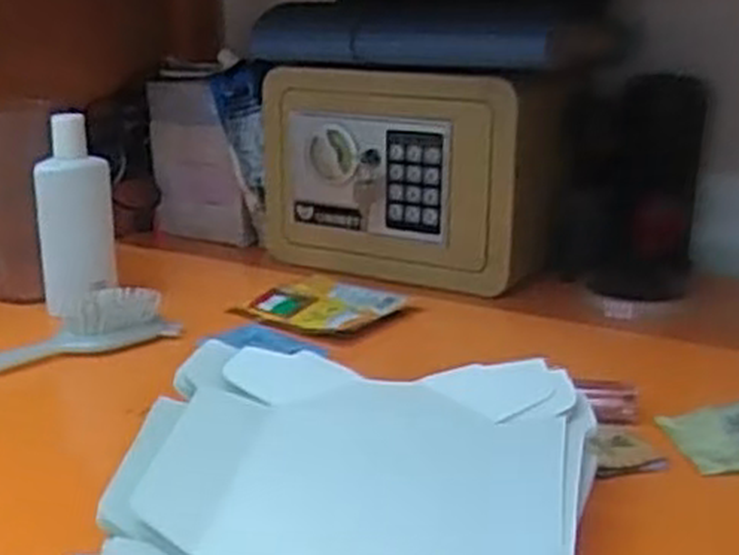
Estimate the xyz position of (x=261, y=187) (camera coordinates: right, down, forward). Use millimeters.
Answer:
(-95, -79, 873)

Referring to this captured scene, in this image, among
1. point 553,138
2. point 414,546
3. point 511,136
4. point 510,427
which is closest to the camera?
point 414,546

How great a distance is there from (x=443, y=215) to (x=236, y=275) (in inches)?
10.21

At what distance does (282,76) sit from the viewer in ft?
2.696

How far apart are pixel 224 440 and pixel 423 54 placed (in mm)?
393

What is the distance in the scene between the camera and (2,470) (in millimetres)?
758

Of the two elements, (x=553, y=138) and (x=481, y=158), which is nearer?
(x=481, y=158)

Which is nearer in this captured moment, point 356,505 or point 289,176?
point 356,505

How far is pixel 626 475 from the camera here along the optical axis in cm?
50.6

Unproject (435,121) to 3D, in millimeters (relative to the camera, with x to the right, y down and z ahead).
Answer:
(50, -118, 756)

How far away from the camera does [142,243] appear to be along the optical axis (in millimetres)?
966

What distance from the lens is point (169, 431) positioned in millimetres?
456

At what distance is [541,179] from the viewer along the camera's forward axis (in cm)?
82.1

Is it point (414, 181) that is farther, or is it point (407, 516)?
point (414, 181)

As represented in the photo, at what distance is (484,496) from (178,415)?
15.0 centimetres

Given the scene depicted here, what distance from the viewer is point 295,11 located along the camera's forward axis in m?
0.802

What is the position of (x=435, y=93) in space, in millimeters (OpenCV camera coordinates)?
(50, -139, 750)

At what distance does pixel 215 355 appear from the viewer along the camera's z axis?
1.672 feet

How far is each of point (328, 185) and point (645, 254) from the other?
256mm

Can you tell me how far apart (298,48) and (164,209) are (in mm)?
236

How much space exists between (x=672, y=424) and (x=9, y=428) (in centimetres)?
49.4

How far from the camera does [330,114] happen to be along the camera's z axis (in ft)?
2.632

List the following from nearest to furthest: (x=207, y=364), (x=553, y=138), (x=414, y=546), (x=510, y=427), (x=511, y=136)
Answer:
(x=414, y=546) → (x=510, y=427) → (x=207, y=364) → (x=511, y=136) → (x=553, y=138)
